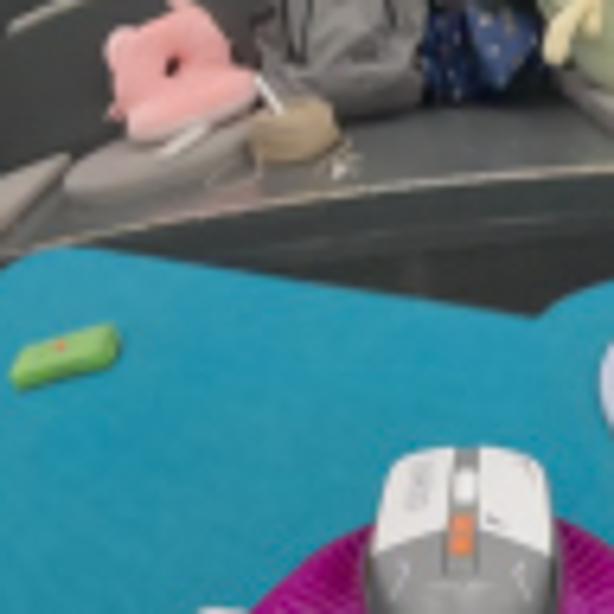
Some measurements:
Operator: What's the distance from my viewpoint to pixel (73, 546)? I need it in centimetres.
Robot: about 29.6 cm
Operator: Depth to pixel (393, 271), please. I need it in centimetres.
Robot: about 75.3 cm
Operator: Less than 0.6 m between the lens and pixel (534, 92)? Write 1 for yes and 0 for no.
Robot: 0
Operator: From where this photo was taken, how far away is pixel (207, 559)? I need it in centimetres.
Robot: about 27.3 cm
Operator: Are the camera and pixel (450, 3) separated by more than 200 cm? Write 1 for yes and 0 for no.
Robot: 0
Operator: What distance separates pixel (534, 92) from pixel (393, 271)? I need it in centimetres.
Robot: about 63.2 cm
